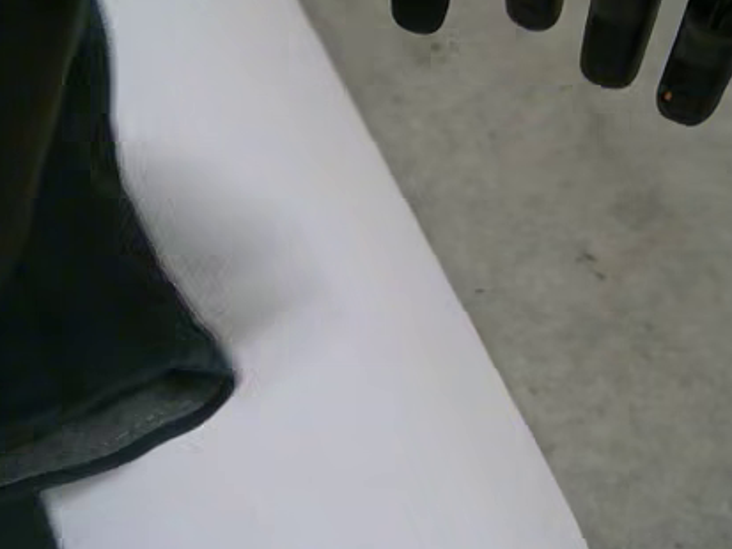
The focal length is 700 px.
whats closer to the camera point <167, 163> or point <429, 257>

Point <167, 163>.

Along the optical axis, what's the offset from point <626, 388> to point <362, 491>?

Approx. -26.2 cm.

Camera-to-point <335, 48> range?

Approx. 56.0 cm.

